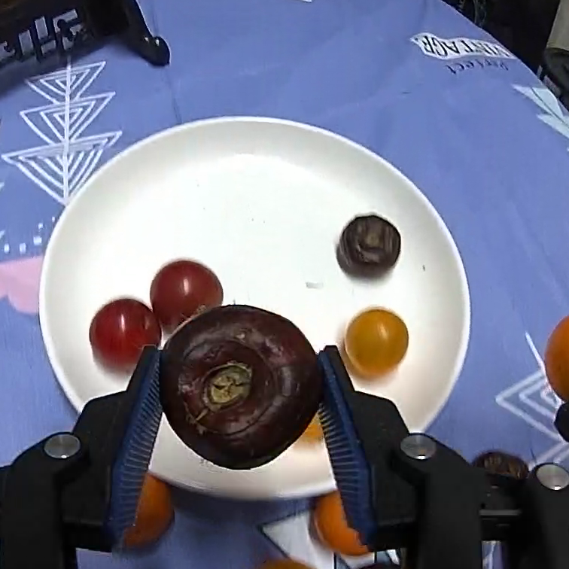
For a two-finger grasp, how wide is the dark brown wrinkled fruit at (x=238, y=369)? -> 4.0 centimeters
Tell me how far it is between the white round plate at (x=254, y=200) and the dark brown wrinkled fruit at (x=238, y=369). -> 22.5 centimeters
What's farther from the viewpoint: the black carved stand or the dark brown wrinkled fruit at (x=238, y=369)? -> the black carved stand
